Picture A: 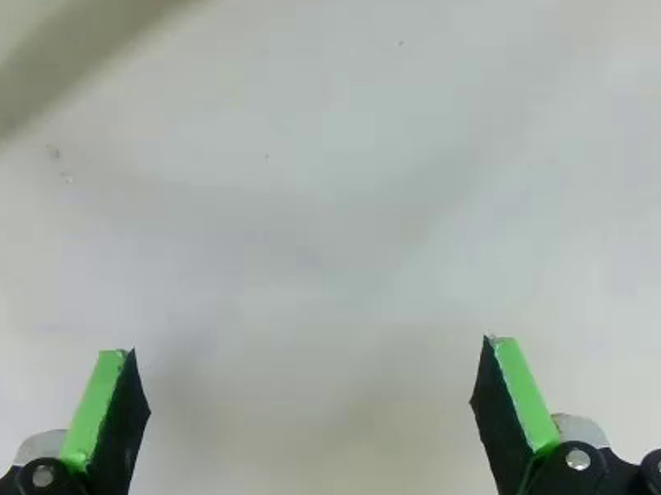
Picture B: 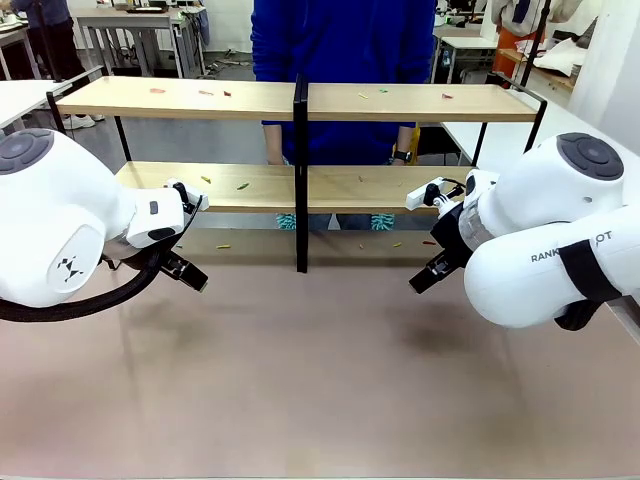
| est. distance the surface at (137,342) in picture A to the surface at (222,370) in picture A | 39 millimetres. |
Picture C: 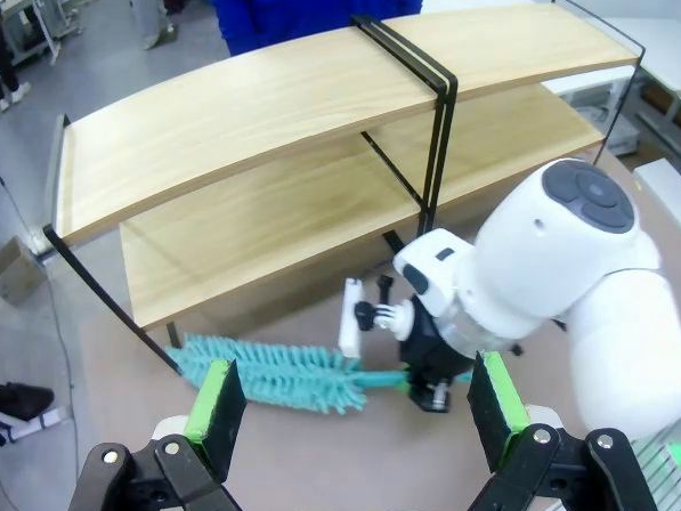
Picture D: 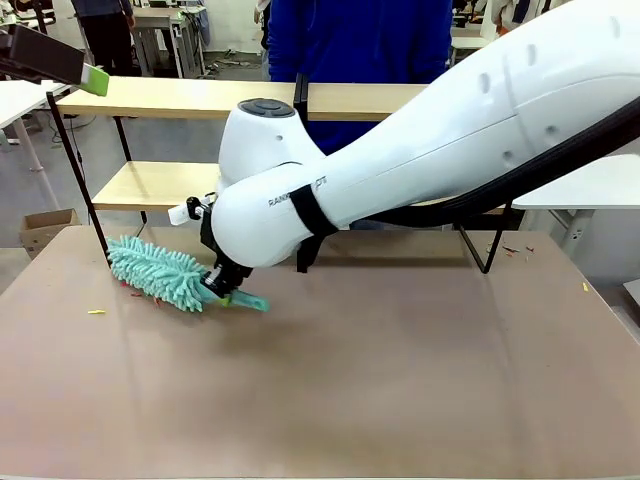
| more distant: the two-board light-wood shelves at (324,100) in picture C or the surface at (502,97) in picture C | The surface at (502,97) in picture C. |
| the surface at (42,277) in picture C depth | 1672 millimetres. |
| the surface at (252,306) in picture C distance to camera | 656 millimetres. |
